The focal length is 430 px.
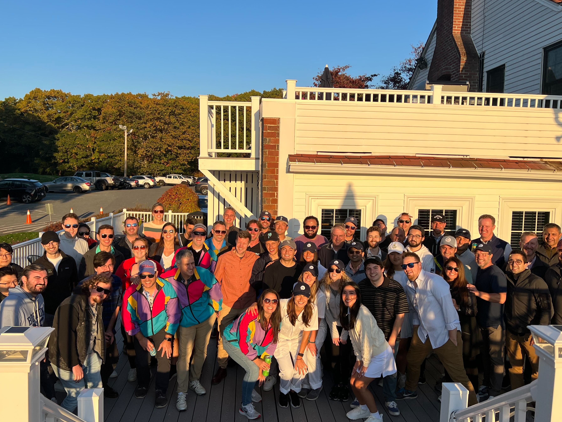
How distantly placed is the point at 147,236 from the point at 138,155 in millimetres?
47844

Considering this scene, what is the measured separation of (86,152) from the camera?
47865 millimetres

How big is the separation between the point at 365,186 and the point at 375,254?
9.39 ft

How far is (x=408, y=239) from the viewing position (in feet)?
17.0

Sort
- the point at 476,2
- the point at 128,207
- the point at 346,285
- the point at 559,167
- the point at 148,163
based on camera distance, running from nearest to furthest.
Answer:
the point at 346,285, the point at 559,167, the point at 476,2, the point at 128,207, the point at 148,163

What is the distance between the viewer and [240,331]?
4377mm

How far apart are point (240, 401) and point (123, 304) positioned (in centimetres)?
164

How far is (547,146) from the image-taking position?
27.7ft

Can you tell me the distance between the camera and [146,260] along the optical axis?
454 centimetres

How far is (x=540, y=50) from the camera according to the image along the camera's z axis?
38.9 ft

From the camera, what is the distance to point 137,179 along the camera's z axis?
44.5m

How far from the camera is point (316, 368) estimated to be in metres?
4.67

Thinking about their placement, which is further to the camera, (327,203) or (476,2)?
(476,2)

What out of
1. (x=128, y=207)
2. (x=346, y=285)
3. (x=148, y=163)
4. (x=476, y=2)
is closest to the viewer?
(x=346, y=285)

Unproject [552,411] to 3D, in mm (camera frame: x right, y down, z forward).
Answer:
(1348, 993, 2130)

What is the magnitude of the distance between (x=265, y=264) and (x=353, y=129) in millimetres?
4109

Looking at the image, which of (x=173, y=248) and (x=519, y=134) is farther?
(x=519, y=134)

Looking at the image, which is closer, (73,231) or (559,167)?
(73,231)

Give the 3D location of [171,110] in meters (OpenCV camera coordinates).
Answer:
(-13.21, -12.12, 51.74)

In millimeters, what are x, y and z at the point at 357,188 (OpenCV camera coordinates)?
(1457, -428, 8165)

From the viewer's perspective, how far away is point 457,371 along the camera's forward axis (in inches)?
171

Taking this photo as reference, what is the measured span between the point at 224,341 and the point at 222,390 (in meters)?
0.80

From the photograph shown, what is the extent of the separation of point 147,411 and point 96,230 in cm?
866
